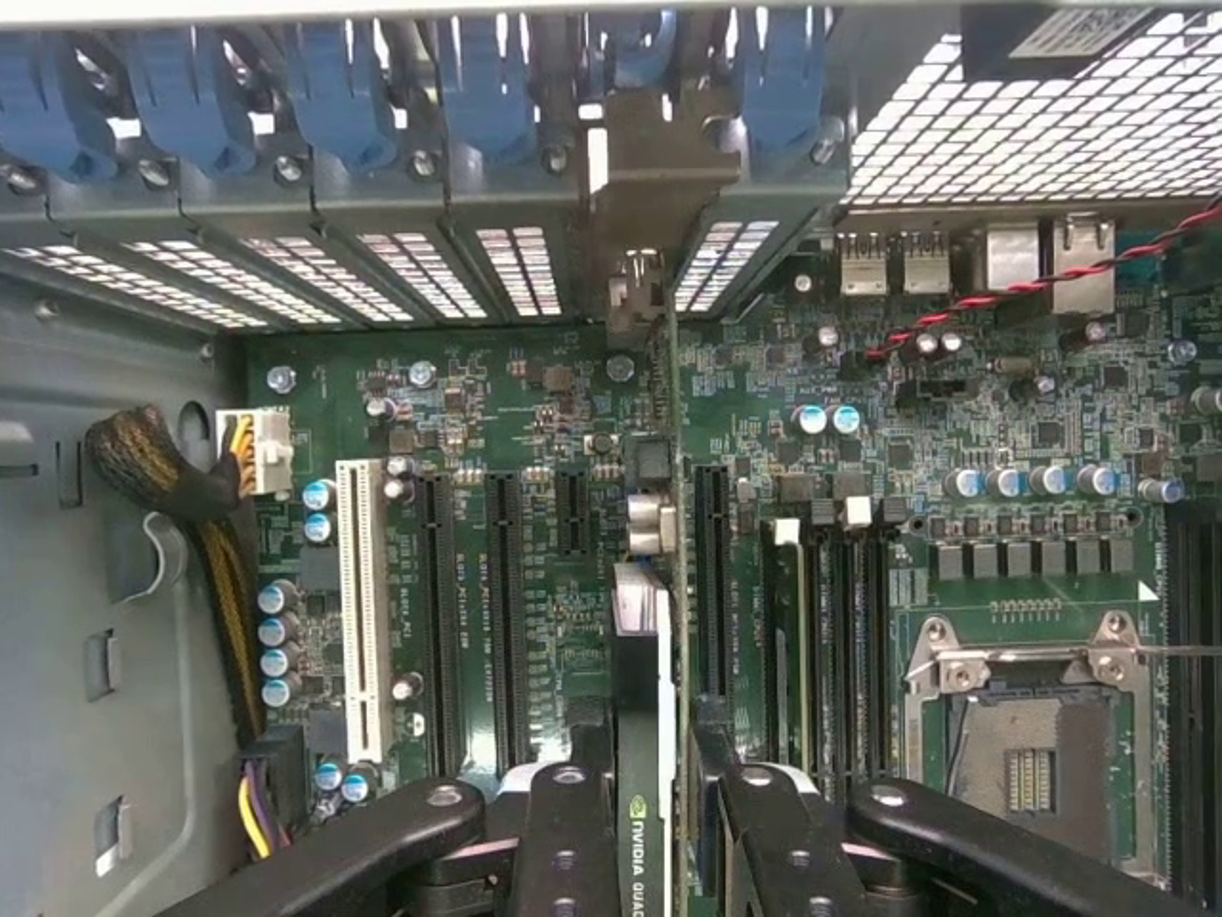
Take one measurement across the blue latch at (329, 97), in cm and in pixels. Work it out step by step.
Physical size ≈ 1.2 cm
Edge pixels: (294, 106), (381, 85)
Size in pixels = √((381 - 294)² + (106 - 85)²) = 89 px
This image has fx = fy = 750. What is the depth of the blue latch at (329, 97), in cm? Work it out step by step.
Distance from the camera = focal length × physical size / size in pixels = 750 × 1.2 / 89 = 10.1 cm
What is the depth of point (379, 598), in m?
0.213
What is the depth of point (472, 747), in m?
0.223
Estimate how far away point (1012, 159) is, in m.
0.160
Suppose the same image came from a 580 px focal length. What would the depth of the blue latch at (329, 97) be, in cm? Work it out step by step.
Distance from the camera = focal length × physical size / size in pixels = 580 × 1.2 / 89 = 7.8 cm
